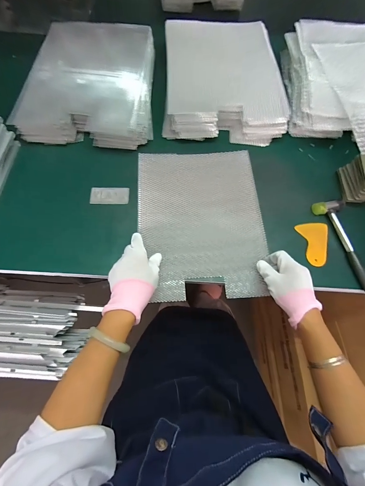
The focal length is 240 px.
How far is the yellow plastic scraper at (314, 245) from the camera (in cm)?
48.8
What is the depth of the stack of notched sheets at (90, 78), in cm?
57.5
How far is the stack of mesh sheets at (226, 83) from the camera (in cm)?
60.1
